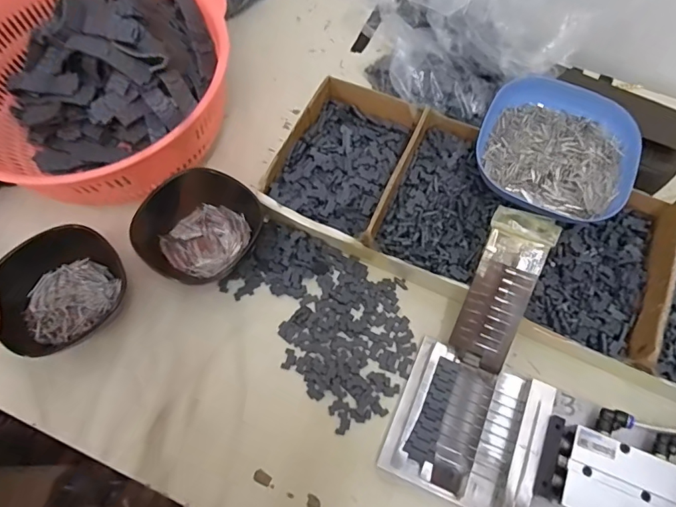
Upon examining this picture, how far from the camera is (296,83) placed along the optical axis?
55.7cm

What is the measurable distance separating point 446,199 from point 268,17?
0.346 m

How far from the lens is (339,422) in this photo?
400mm

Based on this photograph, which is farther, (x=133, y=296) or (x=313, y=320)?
(x=133, y=296)

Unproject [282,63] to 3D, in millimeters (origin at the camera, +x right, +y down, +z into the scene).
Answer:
(-67, -232, 571)

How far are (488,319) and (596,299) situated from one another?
0.355ft

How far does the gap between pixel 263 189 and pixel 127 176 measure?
0.118m

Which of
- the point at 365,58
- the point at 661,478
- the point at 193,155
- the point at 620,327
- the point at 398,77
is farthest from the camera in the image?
the point at 365,58

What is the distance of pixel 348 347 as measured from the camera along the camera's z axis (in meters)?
0.424

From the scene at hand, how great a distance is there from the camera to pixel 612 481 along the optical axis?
1.134 feet

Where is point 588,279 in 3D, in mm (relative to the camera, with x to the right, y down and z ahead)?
(230, 24, 416)

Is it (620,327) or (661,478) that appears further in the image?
(620,327)

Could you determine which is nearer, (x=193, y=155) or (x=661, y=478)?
(x=661, y=478)

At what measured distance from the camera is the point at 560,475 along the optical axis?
13.72 inches

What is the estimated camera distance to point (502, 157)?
435mm

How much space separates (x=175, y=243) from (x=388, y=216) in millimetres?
206

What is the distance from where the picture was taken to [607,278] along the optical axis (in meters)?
0.414

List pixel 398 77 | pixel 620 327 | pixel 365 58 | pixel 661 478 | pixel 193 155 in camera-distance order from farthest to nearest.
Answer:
pixel 365 58, pixel 398 77, pixel 193 155, pixel 620 327, pixel 661 478

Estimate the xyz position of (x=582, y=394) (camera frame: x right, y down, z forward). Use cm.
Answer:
(21.9, 12.7, 40.6)

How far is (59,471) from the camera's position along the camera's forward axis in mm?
945

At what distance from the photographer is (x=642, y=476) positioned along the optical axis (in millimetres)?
346

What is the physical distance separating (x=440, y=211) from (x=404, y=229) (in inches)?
1.66

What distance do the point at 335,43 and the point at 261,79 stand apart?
103 mm
